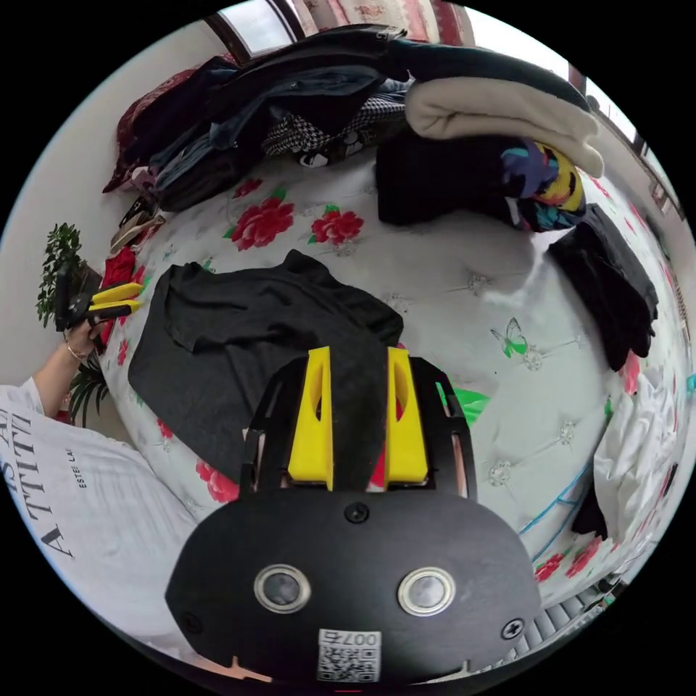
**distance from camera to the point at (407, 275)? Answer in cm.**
23.8

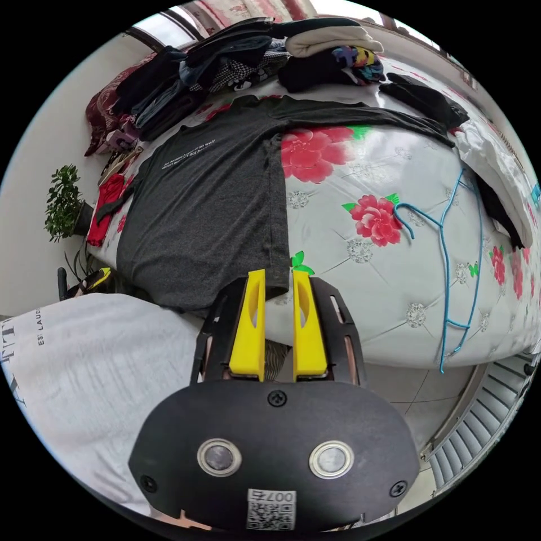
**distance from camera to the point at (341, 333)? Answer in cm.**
7.0

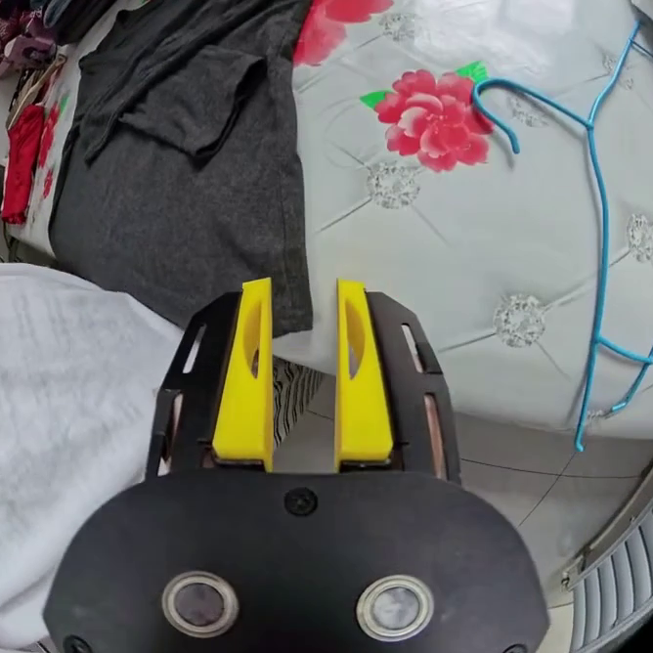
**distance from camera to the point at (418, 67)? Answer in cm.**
12.9

